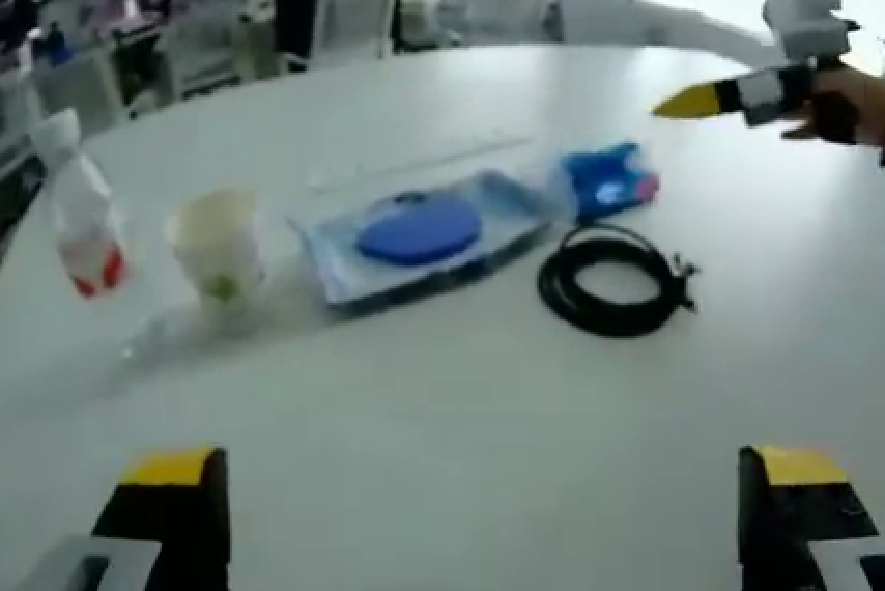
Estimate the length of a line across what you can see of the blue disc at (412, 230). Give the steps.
Physical size ≈ 10.4 cm
Edges: (356, 237), (482, 223)
Apparent size = sqrt((482 - 356)^2 + (237 - 223)^2) = 127 px
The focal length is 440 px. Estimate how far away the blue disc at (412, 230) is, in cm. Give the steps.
Distance from the camera = focal length * physical size / apparent size = 440 * 10.4 / 127 = 36.0 cm
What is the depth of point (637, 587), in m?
0.15
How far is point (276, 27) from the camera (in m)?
2.12
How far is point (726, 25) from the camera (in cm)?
181.8
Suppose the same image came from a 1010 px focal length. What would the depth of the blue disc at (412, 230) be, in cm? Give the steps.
Distance from the camera = focal length * physical size / apparent size = 1010 * 10.4 / 127 = 82.7 cm
